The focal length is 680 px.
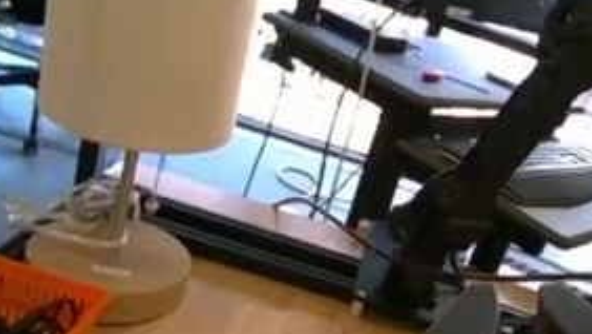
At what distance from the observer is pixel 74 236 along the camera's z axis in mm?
673

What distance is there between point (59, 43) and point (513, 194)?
2.225 feet

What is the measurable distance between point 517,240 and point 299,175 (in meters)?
2.21

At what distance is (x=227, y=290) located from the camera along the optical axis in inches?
28.92

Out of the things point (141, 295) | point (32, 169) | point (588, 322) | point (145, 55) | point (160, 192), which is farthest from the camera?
point (32, 169)

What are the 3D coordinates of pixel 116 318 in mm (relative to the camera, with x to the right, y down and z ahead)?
(-152, 133, 639)

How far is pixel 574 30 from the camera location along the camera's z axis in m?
0.53

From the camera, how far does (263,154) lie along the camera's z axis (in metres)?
3.29

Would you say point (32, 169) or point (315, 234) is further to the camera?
point (32, 169)

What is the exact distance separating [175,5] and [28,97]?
119.69 inches

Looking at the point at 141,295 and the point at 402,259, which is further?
the point at 402,259

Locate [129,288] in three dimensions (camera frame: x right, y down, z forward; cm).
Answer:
(-14.2, 10.8, 63.9)

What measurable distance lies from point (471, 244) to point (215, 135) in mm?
295

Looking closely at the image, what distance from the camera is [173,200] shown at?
0.83 meters

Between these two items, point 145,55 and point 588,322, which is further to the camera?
point 145,55

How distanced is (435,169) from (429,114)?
0.12 m

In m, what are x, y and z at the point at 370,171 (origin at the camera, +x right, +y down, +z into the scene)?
(0.134, 0.007, 1.205)

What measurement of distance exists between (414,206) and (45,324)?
36.1cm

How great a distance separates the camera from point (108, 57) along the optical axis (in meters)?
0.55

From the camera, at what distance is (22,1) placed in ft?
9.33

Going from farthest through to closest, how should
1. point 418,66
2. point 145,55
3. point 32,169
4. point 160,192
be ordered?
point 32,169 > point 418,66 > point 160,192 > point 145,55

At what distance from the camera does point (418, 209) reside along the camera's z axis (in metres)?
0.72

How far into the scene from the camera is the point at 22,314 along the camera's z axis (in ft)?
1.93
